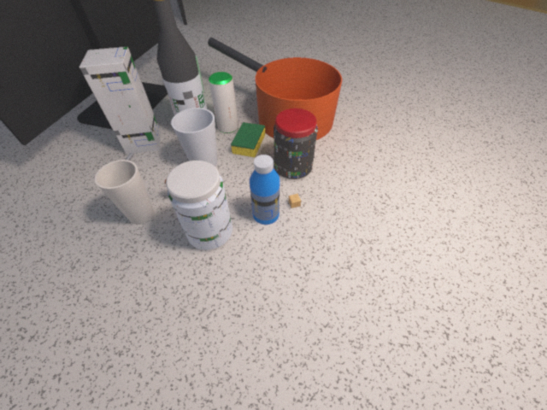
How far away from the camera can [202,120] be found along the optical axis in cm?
60.1

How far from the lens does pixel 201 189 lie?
0.40m

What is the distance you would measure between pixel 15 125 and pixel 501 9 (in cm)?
177.4

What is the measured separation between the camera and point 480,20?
1166 millimetres

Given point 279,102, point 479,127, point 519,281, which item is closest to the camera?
point 519,281

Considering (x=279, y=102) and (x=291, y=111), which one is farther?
(x=279, y=102)

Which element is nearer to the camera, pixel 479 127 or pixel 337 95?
pixel 337 95

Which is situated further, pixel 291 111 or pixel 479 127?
pixel 479 127

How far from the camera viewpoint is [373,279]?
0.47m

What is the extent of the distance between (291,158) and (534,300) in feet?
1.50

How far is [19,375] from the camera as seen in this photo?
0.39m

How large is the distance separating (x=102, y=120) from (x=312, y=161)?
1.829 feet

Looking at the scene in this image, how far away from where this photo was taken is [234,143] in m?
0.64

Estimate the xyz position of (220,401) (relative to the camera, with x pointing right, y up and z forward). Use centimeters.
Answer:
(-6.9, -25.3, 36.6)

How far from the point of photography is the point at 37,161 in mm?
655

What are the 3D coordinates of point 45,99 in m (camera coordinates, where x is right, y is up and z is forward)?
(-0.464, 0.215, 0.582)

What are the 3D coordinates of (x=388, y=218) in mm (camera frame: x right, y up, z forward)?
(220, -25, 545)

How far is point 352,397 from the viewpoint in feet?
1.21

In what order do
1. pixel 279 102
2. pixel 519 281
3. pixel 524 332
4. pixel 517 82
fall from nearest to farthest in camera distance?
pixel 524 332 → pixel 519 281 → pixel 279 102 → pixel 517 82

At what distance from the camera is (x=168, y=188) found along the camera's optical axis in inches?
15.96

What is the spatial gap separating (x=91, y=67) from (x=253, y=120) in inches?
14.22

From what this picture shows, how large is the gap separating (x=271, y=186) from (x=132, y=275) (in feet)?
0.90

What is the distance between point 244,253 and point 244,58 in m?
0.49
